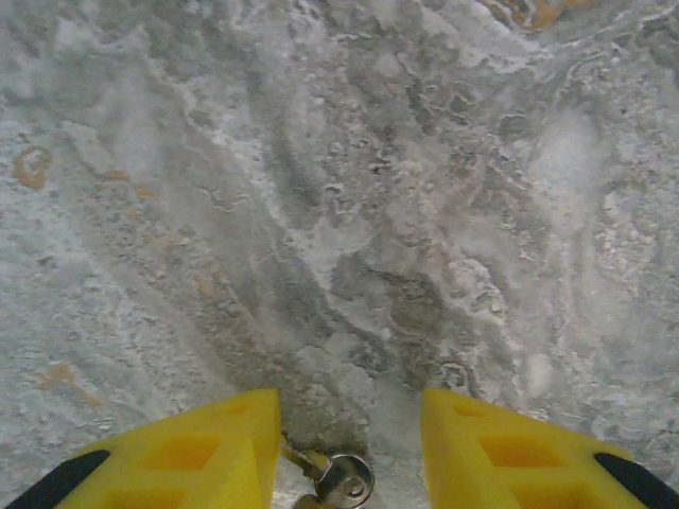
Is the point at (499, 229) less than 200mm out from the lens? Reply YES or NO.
YES.
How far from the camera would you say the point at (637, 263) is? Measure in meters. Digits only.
0.096
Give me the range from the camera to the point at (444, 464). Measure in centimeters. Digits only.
7.4
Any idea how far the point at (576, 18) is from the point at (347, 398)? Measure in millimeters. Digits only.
97
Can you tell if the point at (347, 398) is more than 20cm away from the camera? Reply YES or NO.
NO.
